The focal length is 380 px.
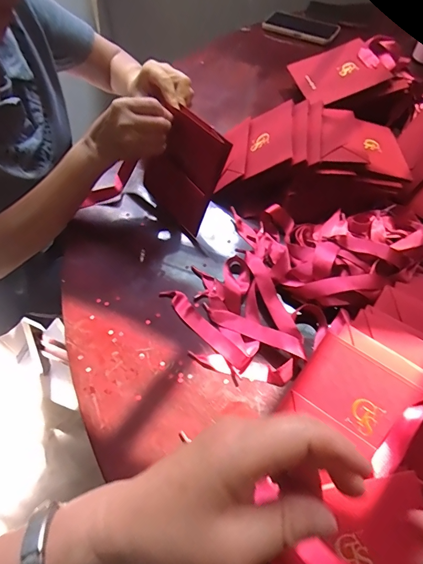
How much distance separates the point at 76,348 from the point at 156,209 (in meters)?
0.30

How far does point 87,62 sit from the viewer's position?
709 mm

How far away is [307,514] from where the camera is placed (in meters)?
0.18

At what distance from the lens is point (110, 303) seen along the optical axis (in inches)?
19.17

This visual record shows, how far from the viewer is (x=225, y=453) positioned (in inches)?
6.95

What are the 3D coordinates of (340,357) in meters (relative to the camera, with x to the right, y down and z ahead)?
(0.128, 0.076, 0.379)

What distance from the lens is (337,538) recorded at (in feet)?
1.06

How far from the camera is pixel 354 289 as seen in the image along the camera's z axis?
45.2 centimetres

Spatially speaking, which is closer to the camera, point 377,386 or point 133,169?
point 377,386

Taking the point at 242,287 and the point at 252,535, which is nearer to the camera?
the point at 252,535

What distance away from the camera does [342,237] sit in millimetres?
491

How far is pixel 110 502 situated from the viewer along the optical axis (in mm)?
197

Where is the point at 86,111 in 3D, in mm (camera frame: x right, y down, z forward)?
(-242, -330, 737)

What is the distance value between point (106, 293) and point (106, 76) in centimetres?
49.3

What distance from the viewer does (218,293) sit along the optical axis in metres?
0.48

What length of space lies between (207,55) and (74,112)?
33.6 centimetres

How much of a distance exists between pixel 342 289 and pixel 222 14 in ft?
4.12

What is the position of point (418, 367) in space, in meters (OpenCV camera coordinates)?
(0.201, 0.083, 0.369)

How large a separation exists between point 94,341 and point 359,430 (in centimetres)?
30.5

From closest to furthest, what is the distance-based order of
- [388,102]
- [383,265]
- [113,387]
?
[113,387] → [383,265] → [388,102]

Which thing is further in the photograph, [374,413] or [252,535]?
[374,413]

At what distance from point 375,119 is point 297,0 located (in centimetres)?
75.1

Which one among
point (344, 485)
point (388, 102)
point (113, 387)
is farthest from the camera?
point (388, 102)
